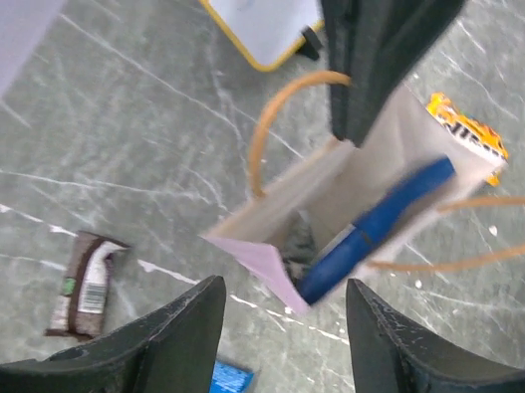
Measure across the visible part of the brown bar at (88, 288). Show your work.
Actual size ≈ 10.9 cm
Edges: (73, 336), (105, 235)
Apparent size = sqrt((105 - 73)^2 + (336 - 235)^2) = 106 px
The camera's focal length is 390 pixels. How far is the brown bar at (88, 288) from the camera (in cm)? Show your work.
Depth = focal length * actual size / apparent size = 390 * 10.9 / 106 = 40.1 cm
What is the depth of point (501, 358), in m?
0.395
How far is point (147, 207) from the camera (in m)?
0.451
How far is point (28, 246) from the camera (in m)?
0.441
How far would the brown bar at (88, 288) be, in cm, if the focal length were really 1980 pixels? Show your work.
Depth = focal length * actual size / apparent size = 1980 * 10.9 / 106 = 203.6 cm
